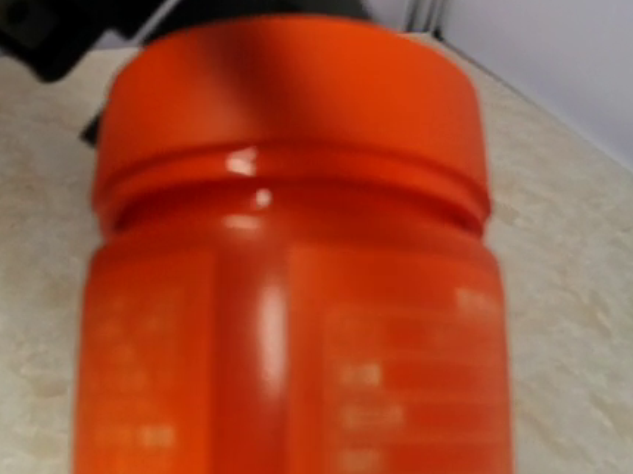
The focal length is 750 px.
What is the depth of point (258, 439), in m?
0.062
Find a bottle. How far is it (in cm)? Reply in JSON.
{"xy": [295, 361], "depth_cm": 6.4}
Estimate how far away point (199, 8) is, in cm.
15.2
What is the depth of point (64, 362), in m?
0.376
